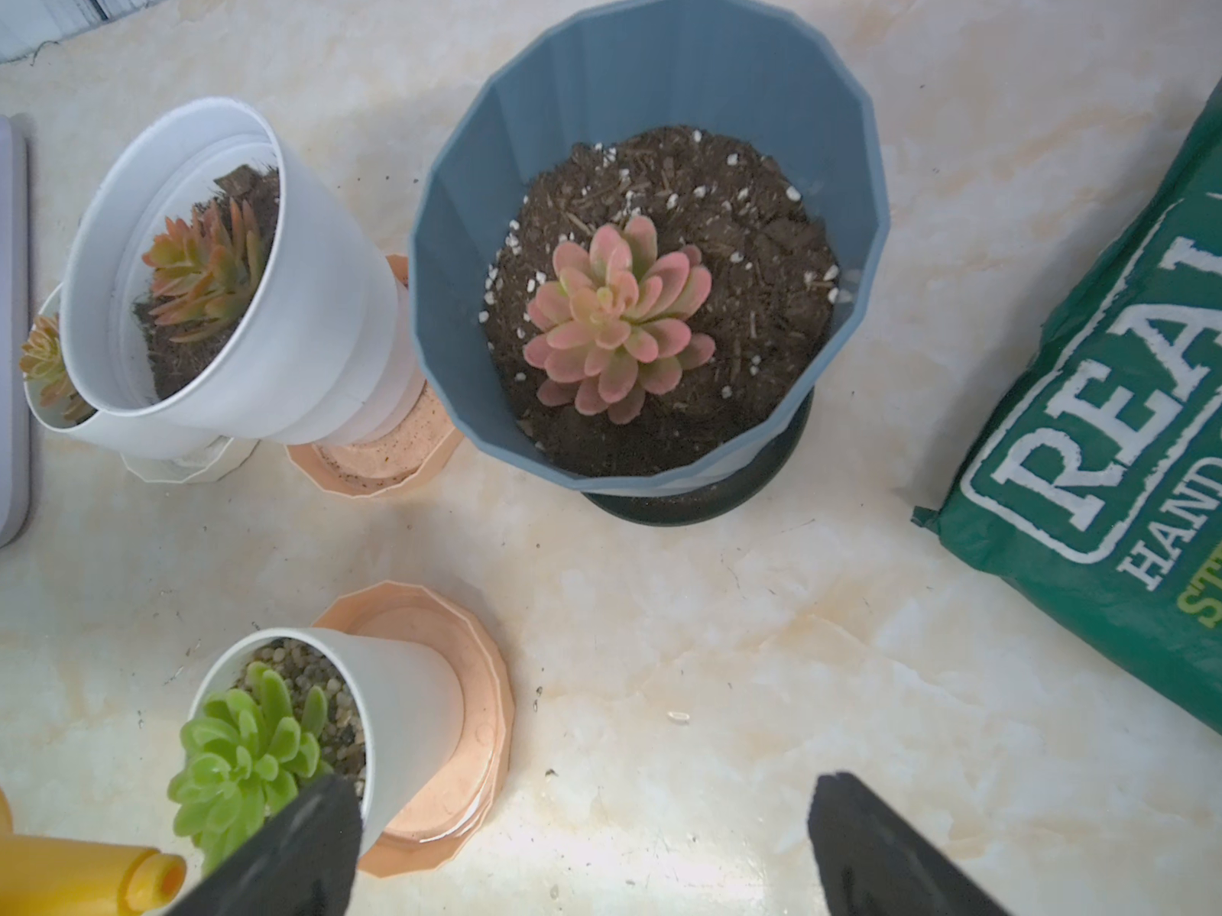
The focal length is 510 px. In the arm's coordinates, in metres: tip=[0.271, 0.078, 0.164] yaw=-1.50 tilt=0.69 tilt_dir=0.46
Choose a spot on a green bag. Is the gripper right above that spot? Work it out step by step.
Green bag: pixel (1168, 442)
Where the gripper would land: (687, 660)
Offset right in the image ~ 0.171 m
Offset up in the image ~ 0.081 m
Image right, in the arm's axes = (cos(yaw), sin(yaw)) = (cos(-1.50), sin(-1.50)) = (0.071, -0.997)
Image up, in the arm's axes = (-sin(yaw), cos(yaw)) = (0.997, 0.071)
Move = offset right * image right + offset up * image up = 0.171 * (0.071, -0.997) + 0.081 * (0.997, 0.071) = (0.093, -0.165) m
New position = tip + move = (0.271, 0.078) + (0.093, -0.165) = (0.364, -0.087) m
Distance to move = sqrt(0.093**2 + (-0.165)**2) = 0.189 m
Lined up (within 0.02 m)? 0.189 >= 0.02, so no
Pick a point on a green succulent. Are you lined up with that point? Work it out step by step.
Green succulent: pixel (241, 753)
Where the gripper would land: (687, 660)
Offset right in the image ~ -0.137 m
Offset up in the image ~ -0.020 m
Image right, in the arm's axes = (cos(yaw), sin(yaw)) = (cos(-1.50), sin(-1.50)) = (0.071, -0.997)
Image up, in the arm's axes = (-sin(yaw), cos(yaw)) = (0.997, 0.071)
Move = offset right * image right + offset up * image up = -0.137 * (0.071, -0.997) + (-0.020) * (0.997, 0.071) = (-0.030, 0.135) m
New position = tip + move = (0.271, 0.078) + (-0.030, 0.135) = (0.241, 0.213) m
Distance to move = sqrt((-0.030)**2 + 0.135**2) = 0.138 m
Lined up (within 0.02 m)? 0.138 >= 0.02, so no
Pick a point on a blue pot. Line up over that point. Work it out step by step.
Blue pot: pixel (653, 70)
Where the gripper would land: (687, 660)
Offset right in the image ~ 0.007 m (measured in the arm's xy plane; from this camera angle, the point appears left of the landing spot)
Offset up in the image ~ 0.183 m
Image right, in the arm's axes = (cos(yaw), sin(yaw)) = (cos(-1.50), sin(-1.50)) = (0.071, -0.997)
Image up, in the arm's axes = (-sin(yaw), cos(yaw)) = (0.997, 0.071)
Move = offset right * image right + offset up * image up = 0.007 * (0.071, -0.997) + 0.183 * (0.997, 0.071) = (0.183, 0.006) m
New position = tip + move = (0.271, 0.078) + (0.183, 0.006) = (0.454, 0.084) m
Distance to move = sqrt(0.183**2 + 0.006**2) = 0.183 m
Lined up already (within 0.02 m)? 0.183 >= 0.02, so no
